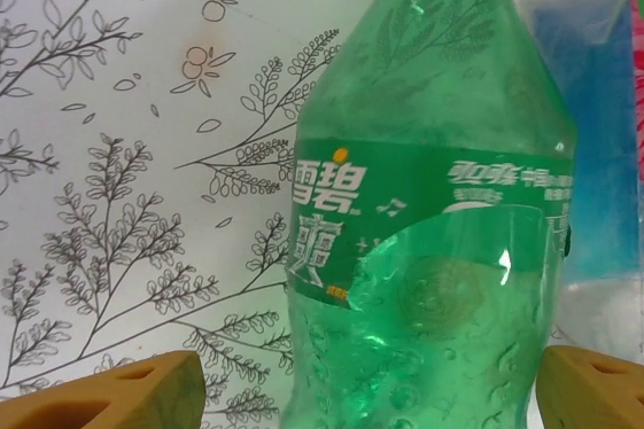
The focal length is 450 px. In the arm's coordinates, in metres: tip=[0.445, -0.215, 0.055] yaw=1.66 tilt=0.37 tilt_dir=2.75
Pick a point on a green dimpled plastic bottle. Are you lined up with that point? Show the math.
Green dimpled plastic bottle: at (424, 250)
Where the gripper would land: (370, 371)
Offset right in the image ~ 0.008 m
Offset up in the image ~ 0.028 m
Image right, in the arm's axes = (cos(yaw), sin(yaw)) = (cos(1.66), sin(1.66)) = (-0.089, 0.996)
Image up, in the arm's axes = (-sin(yaw), cos(yaw)) = (-0.996, -0.089)
Move = offset right * image right + offset up * image up = 0.008 * (-0.089, 0.996) + 0.028 * (-0.996, -0.089) = (-0.029, 0.005) m
Goal = tip + move = (0.445, -0.215) + (-0.029, 0.005) = (0.416, -0.210) m
Length of the move = sqrt((-0.029)**2 + 0.005**2) = 0.029 m
Lined up (within 0.02 m)? 0.029 >= 0.02, so no
